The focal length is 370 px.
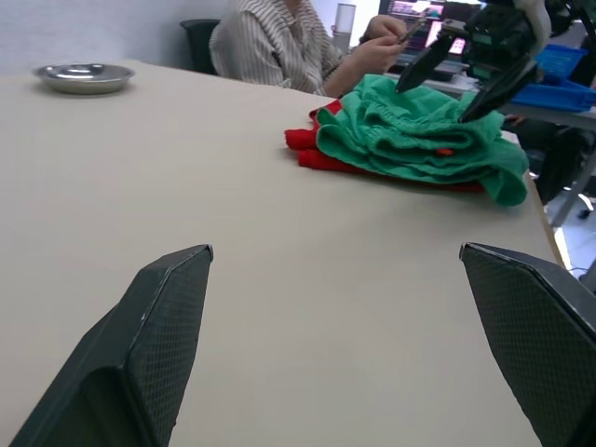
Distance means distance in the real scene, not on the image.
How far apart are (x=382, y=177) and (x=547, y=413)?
13.12 inches

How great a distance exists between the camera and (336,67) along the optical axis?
1.047m

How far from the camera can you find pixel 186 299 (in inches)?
3.19

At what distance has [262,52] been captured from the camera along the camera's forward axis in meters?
0.894

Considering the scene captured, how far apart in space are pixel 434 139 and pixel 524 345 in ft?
1.102

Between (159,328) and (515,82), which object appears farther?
(515,82)

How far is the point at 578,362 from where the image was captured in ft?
0.197

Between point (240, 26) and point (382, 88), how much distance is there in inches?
22.20

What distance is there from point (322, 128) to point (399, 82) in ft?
0.314

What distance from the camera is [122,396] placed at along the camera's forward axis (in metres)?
0.057

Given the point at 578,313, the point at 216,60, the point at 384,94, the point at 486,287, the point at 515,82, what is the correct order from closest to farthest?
1. the point at 578,313
2. the point at 486,287
3. the point at 515,82
4. the point at 384,94
5. the point at 216,60

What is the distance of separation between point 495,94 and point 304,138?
0.192 m

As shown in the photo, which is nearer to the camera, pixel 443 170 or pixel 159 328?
pixel 159 328

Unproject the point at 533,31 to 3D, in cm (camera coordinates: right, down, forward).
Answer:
(20.0, -16.2, 30.7)

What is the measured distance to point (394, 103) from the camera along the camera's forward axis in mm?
441

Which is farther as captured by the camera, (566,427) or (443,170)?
(443,170)

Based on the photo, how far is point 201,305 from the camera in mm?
94

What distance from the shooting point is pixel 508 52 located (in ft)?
1.025

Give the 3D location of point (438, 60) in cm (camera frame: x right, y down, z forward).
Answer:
(14.4, -16.5, 37.1)

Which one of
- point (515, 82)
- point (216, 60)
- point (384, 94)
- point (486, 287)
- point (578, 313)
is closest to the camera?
point (578, 313)

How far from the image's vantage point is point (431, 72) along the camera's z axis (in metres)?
0.378

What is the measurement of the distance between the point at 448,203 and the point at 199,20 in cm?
81.5

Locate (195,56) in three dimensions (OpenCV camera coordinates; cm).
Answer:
(-25.4, -41.1, 90.3)
